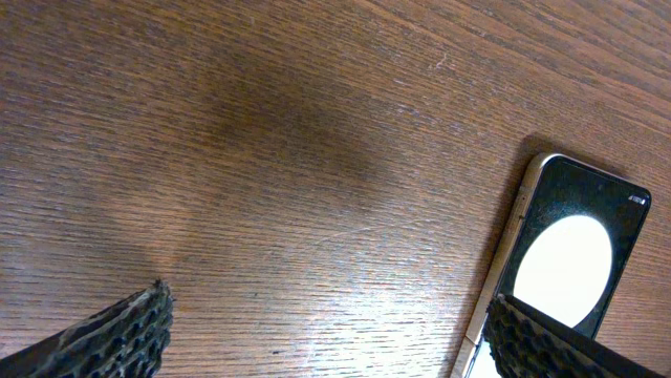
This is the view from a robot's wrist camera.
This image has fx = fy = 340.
> distance from camera to the phone at pixel (571,257)? Answer in a sentence.
The image puts the phone at pixel (571,257) at a depth of 14.6 cm.
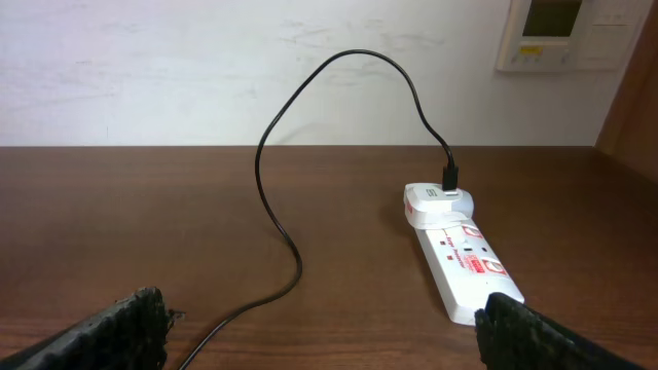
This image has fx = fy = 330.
> distance from camera to the socket at pixel (463,257)? Answer in a sentence.
The image puts the socket at pixel (463,257) at a depth of 31.9 cm.
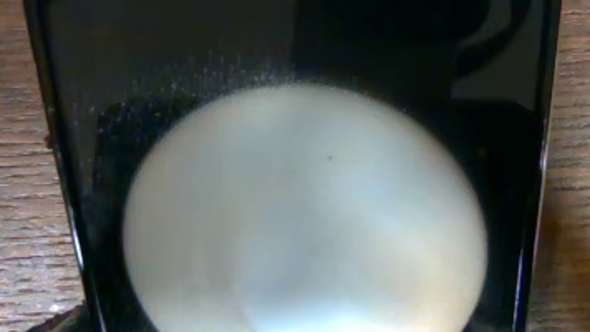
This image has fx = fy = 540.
> distance from camera to the round lamp glare at pixel (304,241)? Answer in a sentence.
The image puts the round lamp glare at pixel (304,241) at a depth of 7.8 cm.
